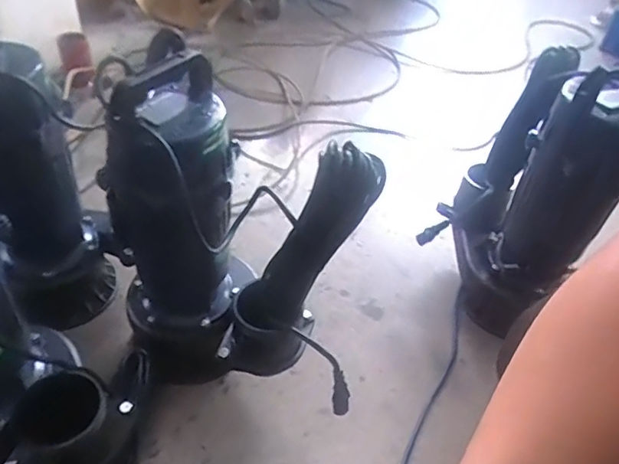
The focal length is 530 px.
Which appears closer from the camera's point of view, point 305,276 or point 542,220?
point 305,276

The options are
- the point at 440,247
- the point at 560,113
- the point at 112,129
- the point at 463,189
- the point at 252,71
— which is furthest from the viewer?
the point at 252,71

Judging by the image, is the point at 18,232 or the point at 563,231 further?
the point at 563,231

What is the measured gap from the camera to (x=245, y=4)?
2.00 metres

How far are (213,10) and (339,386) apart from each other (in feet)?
4.65

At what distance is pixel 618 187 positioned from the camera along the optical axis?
733 millimetres

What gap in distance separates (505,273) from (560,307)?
0.55 metres

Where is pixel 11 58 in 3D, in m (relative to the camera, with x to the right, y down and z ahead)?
(-0.377, -0.220, 0.667)

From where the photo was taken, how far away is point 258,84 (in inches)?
68.99

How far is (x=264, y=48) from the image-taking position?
1.70 meters

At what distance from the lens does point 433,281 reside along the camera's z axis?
1.04 metres

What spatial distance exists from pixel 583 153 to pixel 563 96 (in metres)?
0.09

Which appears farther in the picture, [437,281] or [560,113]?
[437,281]

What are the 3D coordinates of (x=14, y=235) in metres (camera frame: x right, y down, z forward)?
(-0.432, 0.005, 0.770)

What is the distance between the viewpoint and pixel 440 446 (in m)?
0.79

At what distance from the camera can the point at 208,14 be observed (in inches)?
68.05

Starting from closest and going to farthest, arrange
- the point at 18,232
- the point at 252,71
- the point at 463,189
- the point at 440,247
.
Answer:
the point at 18,232 → the point at 463,189 → the point at 440,247 → the point at 252,71

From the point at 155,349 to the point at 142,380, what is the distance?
0.05 meters

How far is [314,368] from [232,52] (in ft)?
4.12

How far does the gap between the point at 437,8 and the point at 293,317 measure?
222.7 cm

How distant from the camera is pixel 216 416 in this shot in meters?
0.79

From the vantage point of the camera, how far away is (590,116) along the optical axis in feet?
2.19

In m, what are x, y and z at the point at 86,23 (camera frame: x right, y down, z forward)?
(-0.696, -0.652, 1.644)
